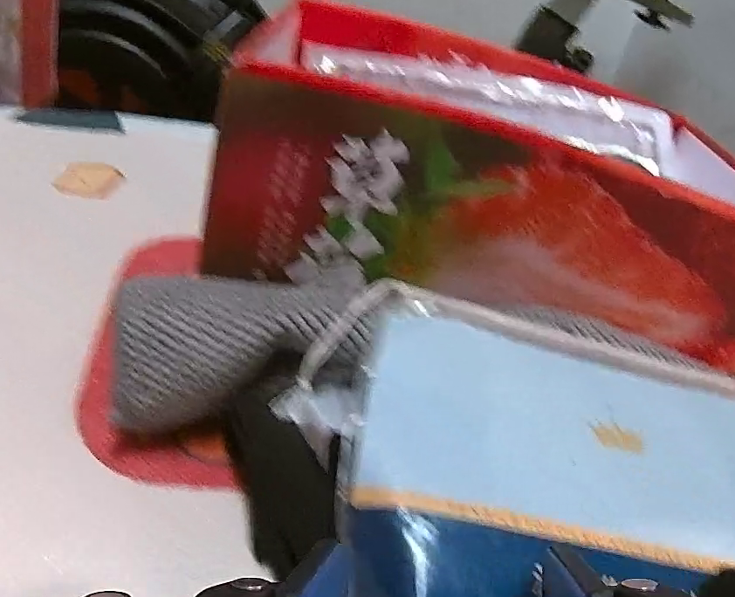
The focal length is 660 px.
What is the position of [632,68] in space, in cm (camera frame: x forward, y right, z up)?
(109.0, 47.2, 44.3)

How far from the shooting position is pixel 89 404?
0.25 meters

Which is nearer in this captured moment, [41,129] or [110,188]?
[110,188]

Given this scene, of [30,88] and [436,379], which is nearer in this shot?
[436,379]

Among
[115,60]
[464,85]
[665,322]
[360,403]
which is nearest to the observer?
[360,403]

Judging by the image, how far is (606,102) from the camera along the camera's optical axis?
0.42 m

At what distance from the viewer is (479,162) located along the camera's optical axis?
24.5cm

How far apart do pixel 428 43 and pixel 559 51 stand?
51.4 centimetres

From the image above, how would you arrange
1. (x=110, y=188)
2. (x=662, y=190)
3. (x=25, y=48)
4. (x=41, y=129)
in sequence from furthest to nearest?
(x=25, y=48)
(x=41, y=129)
(x=110, y=188)
(x=662, y=190)

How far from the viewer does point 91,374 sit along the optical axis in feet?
0.85

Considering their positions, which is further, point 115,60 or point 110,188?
point 115,60

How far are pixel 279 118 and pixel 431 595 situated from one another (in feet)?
0.57

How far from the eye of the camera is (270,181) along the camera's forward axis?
251 mm

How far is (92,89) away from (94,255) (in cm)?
61.9

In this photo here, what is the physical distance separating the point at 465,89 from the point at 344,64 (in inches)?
3.24

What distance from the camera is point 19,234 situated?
1.093ft

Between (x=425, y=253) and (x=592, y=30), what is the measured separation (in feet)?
3.46

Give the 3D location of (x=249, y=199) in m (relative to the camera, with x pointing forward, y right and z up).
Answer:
(0.256, -0.047, 0.040)

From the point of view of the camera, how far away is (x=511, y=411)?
0.20 meters

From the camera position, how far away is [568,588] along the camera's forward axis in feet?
0.35

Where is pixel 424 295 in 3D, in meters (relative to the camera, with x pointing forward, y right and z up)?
(0.245, 0.021, 0.001)

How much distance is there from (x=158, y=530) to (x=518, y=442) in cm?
12.5

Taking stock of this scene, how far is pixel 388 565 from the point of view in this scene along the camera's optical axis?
0.16m
